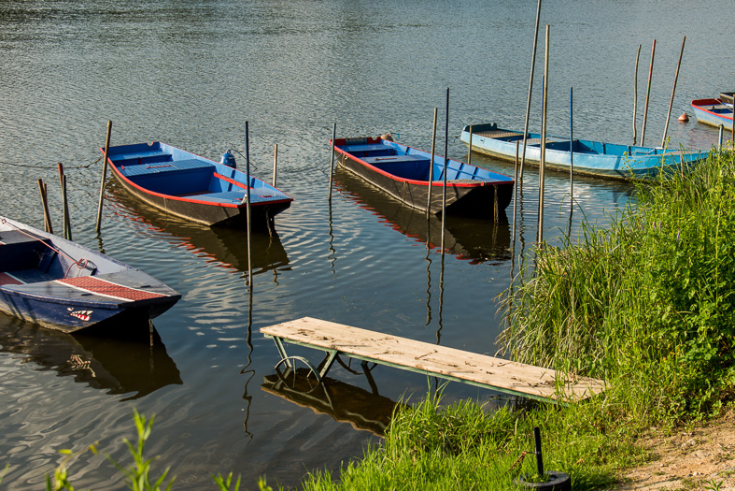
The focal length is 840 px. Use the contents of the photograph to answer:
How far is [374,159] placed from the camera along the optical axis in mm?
21747

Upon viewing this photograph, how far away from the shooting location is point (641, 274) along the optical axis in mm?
8855

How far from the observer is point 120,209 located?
64.9ft

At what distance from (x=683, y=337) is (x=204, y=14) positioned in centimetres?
5338

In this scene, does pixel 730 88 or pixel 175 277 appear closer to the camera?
pixel 175 277

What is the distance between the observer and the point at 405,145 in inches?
952

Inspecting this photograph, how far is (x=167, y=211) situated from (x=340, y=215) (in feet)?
12.8

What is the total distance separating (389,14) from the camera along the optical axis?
2477 inches

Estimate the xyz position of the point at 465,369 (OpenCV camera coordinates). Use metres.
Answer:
(1.10, 1.39, 9.39)

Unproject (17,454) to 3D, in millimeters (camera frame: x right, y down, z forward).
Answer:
(-3912, 2329, 9476)

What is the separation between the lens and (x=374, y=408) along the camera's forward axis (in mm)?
10536

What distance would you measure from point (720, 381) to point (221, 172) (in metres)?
14.2

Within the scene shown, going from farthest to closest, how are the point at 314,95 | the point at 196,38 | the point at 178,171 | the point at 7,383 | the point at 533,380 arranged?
the point at 196,38
the point at 314,95
the point at 178,171
the point at 7,383
the point at 533,380

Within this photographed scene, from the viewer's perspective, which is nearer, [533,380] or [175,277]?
[533,380]

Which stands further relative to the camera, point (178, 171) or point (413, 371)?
point (178, 171)

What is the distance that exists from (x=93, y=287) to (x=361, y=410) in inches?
182

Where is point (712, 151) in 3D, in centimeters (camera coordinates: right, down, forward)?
(463, -127, 1122)

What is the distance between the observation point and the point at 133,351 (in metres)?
12.3

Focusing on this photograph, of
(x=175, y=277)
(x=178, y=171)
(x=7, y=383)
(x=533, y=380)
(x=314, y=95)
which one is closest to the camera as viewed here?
(x=533, y=380)

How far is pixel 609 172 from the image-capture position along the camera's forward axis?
71.7 ft

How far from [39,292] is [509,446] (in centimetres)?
773

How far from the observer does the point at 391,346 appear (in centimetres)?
1023

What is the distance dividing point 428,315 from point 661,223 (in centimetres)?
492
